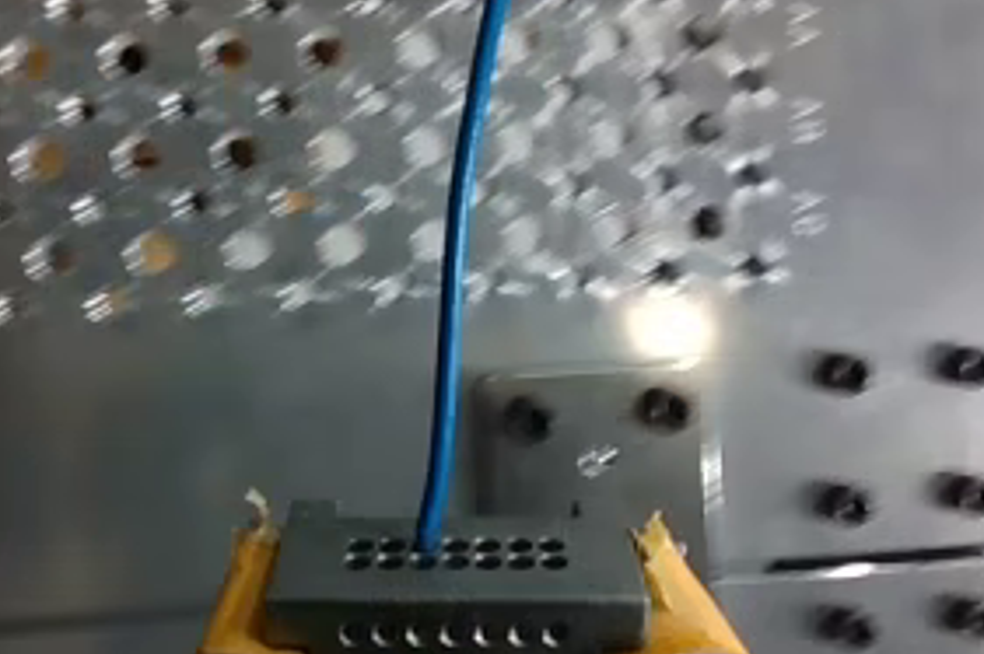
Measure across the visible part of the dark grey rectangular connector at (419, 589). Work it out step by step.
Real size ≈ 4.0 cm
Edges: (271, 589), (642, 589)
Size in the image = 642 − 271 = 371 px
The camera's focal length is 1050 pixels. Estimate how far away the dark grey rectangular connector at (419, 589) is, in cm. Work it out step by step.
Depth = focal length × real size ÷ size in the image = 1050 × 4.0 ÷ 371 = 11.3 cm
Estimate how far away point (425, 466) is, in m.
0.23
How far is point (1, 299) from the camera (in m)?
0.22
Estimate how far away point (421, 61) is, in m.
0.22
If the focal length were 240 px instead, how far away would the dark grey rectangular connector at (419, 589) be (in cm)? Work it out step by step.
Depth = focal length × real size ÷ size in the image = 240 × 4.0 ÷ 371 = 2.6 cm
